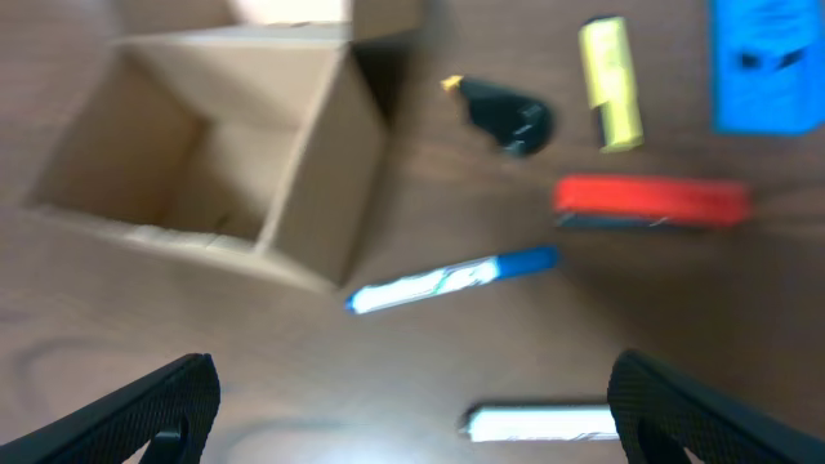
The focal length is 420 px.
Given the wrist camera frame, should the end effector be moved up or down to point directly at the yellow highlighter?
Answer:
Needs to go up.
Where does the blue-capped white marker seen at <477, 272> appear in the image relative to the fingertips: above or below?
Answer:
The blue-capped white marker seen at <477, 272> appears above the fingertips in the image.
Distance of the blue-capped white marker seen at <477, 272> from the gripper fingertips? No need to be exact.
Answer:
Around 18 cm, I'd say.
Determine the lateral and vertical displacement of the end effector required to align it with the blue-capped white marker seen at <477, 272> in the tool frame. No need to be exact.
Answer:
You'd move 4 cm right and 7 cm down.
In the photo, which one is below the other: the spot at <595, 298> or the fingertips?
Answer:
In the photo, the fingertips are below the spot at <595, 298>.
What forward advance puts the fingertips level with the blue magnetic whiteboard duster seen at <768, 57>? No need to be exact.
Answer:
22 cm more.
